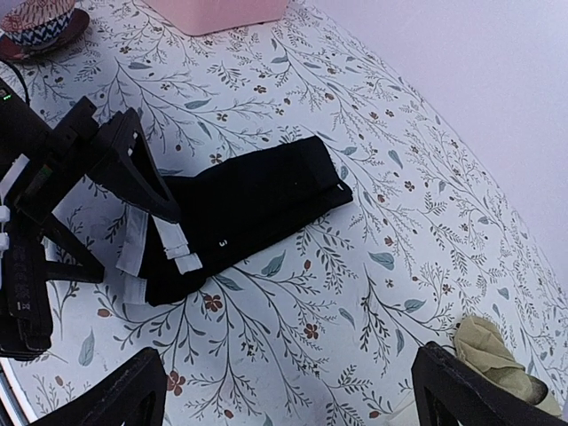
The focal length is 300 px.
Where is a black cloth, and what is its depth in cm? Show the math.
Location: (249, 201)
Opposite edges: (205, 171), (253, 253)
Size in the image = sqrt((253 - 205)**2 + (253 - 171)**2) = 95 px
Real size ~ 8.6 cm
Distance = focal length * real size / size in the image = 300 * 8.6 / 95 = 27.2 cm
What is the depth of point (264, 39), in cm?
44.9
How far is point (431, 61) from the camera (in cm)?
47.8
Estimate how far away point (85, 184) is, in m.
0.244
